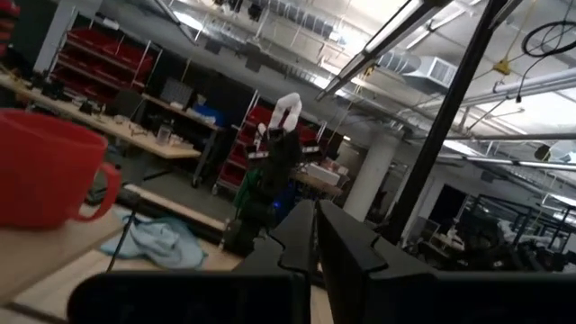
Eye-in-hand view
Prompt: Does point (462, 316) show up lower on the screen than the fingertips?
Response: Yes

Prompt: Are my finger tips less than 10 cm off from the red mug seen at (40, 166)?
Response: No

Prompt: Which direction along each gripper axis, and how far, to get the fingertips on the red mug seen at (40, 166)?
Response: 22.2 cm to the left, 3.0 cm down, 13.2 cm forward

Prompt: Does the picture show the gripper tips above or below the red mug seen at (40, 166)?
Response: Below

